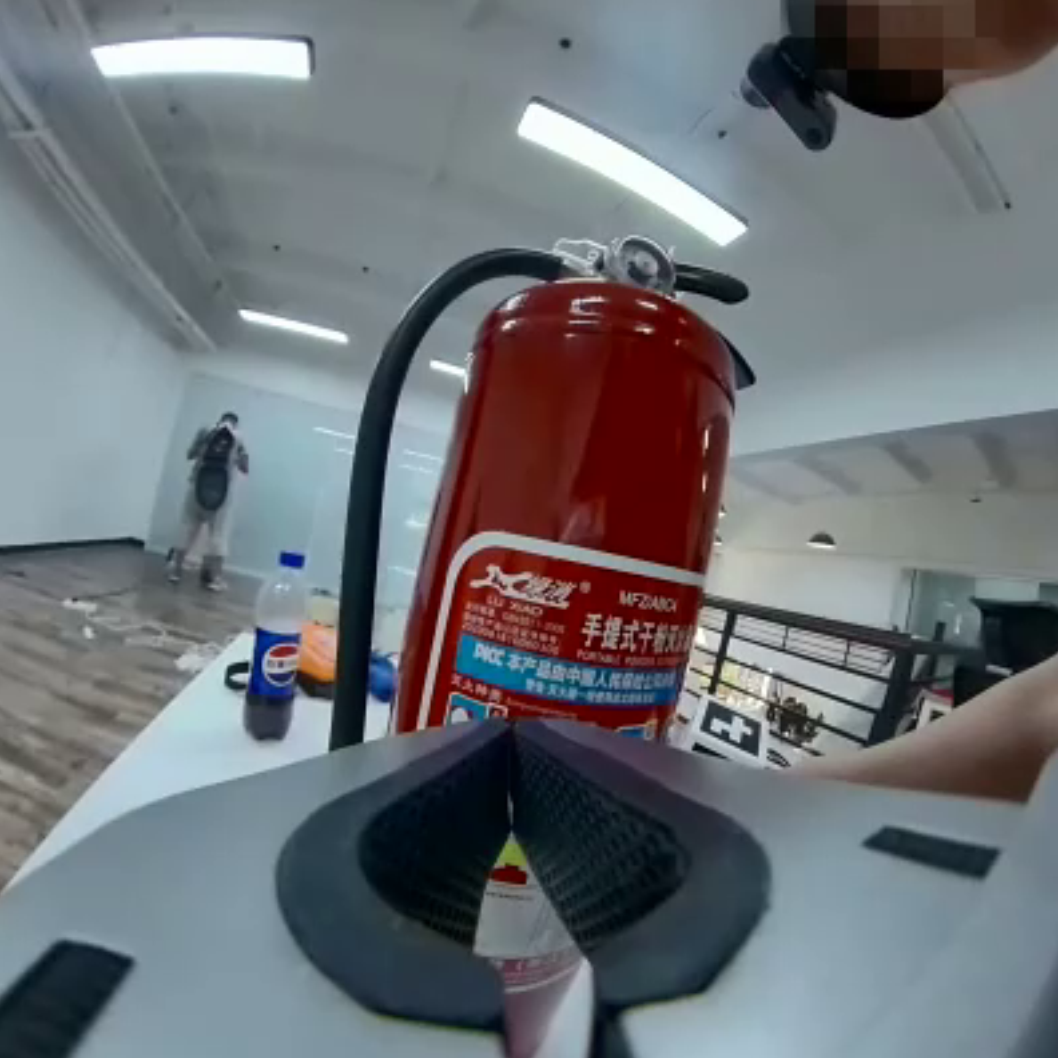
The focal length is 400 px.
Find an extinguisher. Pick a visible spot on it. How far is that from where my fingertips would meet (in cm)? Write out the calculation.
Where the fingertips would meet: pixel (535, 708), depth ~ 11.0 cm
Extinguisher: pixel (554, 602), depth ~ 12.4 cm
Forward = object depth - fingertip depth = 12.4 - 11.0 = 1.4 cm
Right of the fingertips ~ 0.7 cm
Down from the fingertips ~ -2.9 cm
Total distance = sqrt(forward**2 + right**2 + down**2) = sqrt(1.4**2 + 0.7**2 + (-2.9)**2) = 3.3 cm
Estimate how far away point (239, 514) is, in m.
4.468
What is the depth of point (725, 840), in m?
0.049
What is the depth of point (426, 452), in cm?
531.1
